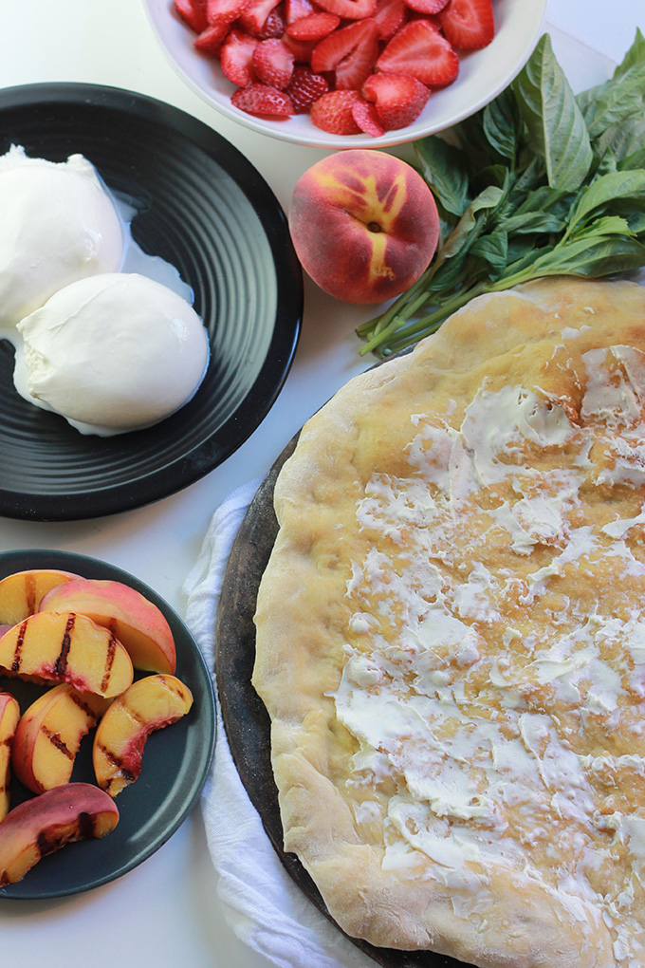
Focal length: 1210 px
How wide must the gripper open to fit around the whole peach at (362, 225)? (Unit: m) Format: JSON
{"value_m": 0.071}

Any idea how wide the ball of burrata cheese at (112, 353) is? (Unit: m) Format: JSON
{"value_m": 0.093}

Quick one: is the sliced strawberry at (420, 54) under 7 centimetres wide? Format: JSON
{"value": true}

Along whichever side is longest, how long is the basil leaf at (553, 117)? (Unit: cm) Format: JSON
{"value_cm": 7.7}

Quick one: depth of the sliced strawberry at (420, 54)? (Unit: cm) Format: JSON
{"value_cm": 61.3}

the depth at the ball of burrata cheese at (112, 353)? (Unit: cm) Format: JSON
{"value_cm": 58.4}

